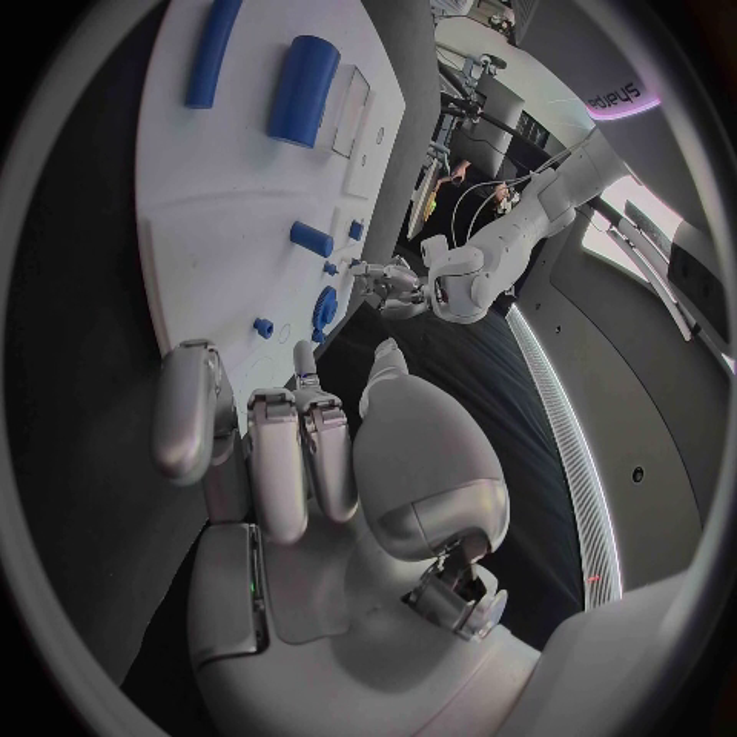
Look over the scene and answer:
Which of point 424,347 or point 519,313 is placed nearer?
point 424,347

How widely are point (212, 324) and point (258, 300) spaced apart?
47mm

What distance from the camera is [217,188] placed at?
8.5 centimetres

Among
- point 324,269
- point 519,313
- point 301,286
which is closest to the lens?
point 301,286

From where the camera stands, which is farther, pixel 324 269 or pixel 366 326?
pixel 366 326

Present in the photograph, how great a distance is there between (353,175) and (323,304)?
0.152m

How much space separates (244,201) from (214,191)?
0.021 m

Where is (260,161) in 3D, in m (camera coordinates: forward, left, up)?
(0.103, 0.068, 0.110)

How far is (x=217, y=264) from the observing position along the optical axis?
0.330 ft

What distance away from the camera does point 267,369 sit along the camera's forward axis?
237mm

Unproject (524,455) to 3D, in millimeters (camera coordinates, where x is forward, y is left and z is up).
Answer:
(974, -962, -416)

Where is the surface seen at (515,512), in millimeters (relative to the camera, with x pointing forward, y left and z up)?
(732, -718, -544)

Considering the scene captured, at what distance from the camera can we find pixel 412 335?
1350 millimetres

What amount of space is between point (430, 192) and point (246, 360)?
6.548 ft

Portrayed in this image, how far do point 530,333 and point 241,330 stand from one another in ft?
9.331

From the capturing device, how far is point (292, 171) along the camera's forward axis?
0.438 ft

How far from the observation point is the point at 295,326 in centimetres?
26.5

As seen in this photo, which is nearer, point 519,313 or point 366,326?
point 366,326

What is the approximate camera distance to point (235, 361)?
0.153m

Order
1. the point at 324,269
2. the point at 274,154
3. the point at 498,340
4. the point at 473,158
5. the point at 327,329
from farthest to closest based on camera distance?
the point at 498,340, the point at 473,158, the point at 327,329, the point at 324,269, the point at 274,154

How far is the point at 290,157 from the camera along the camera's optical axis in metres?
0.124

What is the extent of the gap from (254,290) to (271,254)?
27 millimetres

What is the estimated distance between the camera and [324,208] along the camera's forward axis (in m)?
0.204
